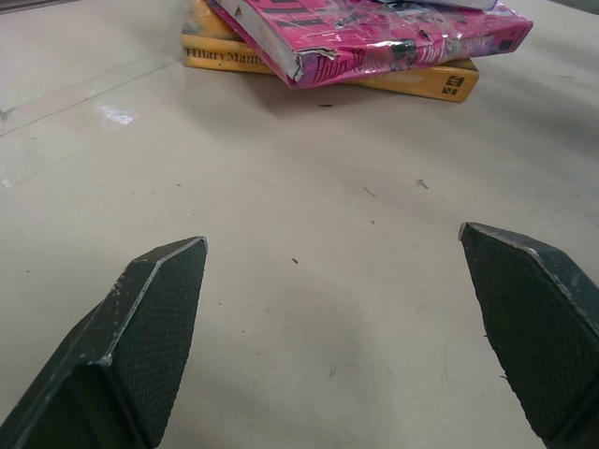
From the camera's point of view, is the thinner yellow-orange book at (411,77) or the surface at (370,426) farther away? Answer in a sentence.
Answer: Of the pair the surface at (370,426) and the thinner yellow-orange book at (411,77), the one farther out is the thinner yellow-orange book at (411,77).
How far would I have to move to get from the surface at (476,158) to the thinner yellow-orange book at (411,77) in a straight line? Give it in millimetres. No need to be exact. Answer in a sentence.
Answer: In the real scene, the surface at (476,158) and the thinner yellow-orange book at (411,77) are separated by 84 mm, point to point.
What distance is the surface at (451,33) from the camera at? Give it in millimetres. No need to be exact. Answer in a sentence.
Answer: The camera sees the surface at (451,33) at a depth of 256 mm.
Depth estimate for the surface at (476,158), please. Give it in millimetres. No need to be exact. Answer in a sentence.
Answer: From the viewpoint of this photo, the surface at (476,158) is 244 mm away.
